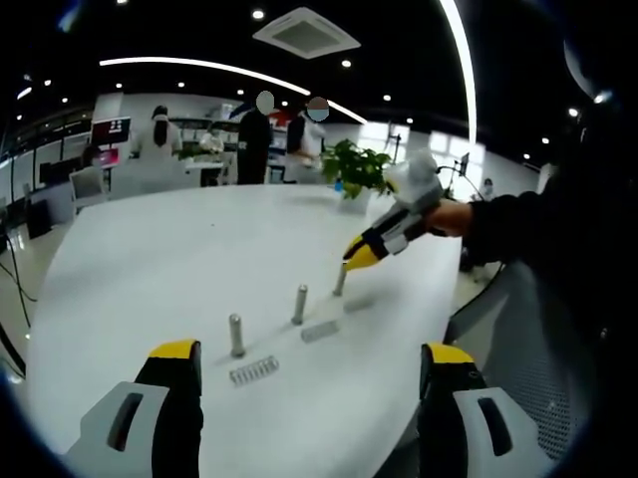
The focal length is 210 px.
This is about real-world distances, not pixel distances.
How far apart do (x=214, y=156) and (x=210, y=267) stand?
3.306 metres

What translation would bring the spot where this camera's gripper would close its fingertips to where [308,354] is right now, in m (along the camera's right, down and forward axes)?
(-0.012, 0.066, 0.108)

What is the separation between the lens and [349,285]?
0.377 meters

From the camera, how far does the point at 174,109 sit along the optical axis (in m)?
3.124

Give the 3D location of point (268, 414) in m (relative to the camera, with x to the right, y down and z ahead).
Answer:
(-0.043, 0.153, 0.144)

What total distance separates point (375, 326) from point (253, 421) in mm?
209

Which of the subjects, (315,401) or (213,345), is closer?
(315,401)

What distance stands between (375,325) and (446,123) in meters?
4.924

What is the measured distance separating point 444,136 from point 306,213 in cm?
456.1

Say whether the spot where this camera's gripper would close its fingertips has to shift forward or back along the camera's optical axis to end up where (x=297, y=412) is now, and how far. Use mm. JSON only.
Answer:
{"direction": "forward", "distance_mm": 36}

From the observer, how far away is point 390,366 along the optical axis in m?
0.215

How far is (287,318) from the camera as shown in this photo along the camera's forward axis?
10.82 inches

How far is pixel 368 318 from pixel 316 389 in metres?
0.148

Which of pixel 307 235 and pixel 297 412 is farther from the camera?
pixel 307 235

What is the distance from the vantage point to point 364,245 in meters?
0.302

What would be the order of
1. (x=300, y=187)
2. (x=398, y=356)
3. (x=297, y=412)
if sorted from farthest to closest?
(x=300, y=187) → (x=398, y=356) → (x=297, y=412)

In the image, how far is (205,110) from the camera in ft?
11.798

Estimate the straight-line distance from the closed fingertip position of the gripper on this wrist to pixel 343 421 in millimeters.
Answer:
111

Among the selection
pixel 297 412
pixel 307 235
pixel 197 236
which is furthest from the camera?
pixel 307 235

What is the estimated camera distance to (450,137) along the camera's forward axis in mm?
3454

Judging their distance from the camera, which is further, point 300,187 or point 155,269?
point 300,187

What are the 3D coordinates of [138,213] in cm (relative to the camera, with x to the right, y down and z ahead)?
(-62.6, -11.8, 54.1)

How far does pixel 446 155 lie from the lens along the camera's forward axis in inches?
143.41

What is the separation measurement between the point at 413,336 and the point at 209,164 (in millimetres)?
3051

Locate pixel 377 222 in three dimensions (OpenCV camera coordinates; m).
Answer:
(0.101, -0.041, 0.336)

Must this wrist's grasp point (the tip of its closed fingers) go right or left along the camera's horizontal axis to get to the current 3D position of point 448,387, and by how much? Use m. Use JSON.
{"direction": "right", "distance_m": 0.049}

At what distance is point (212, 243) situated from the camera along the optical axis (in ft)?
1.445
